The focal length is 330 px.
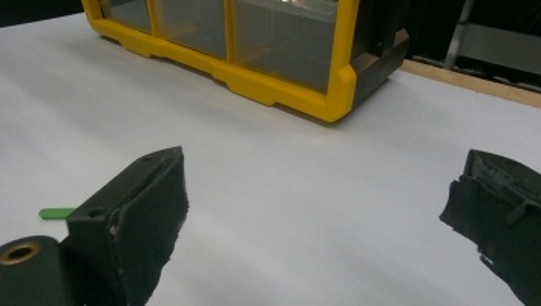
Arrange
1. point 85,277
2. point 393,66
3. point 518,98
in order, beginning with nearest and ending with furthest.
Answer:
point 85,277
point 393,66
point 518,98

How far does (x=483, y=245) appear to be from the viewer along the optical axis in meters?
0.08

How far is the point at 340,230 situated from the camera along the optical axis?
0.20 metres

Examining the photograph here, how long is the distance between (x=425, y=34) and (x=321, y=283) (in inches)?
63.52

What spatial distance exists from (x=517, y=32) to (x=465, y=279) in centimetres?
161.5

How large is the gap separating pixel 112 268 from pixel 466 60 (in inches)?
70.71

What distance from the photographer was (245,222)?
0.21 meters

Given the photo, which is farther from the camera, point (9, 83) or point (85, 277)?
point (9, 83)

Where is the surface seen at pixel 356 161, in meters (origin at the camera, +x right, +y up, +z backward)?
(0.067, -0.007, -0.257)

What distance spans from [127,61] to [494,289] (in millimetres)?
413

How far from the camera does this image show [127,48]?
42.7 cm

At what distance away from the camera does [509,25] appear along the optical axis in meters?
1.35

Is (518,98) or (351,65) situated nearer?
(351,65)

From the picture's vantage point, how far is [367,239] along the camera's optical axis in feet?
0.65

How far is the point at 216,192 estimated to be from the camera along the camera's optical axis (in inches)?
9.06

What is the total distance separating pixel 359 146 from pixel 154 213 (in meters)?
0.22

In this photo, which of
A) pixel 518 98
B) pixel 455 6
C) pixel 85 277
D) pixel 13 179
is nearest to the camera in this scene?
pixel 85 277

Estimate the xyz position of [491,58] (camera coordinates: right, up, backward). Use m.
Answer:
(1.005, 0.429, -1.451)

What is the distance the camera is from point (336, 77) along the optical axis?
260mm

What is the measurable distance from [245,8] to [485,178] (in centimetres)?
26.6

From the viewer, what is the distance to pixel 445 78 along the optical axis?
41.0cm

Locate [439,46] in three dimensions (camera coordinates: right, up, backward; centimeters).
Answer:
(78.2, 49.4, -149.2)

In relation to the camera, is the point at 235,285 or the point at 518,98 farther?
the point at 518,98
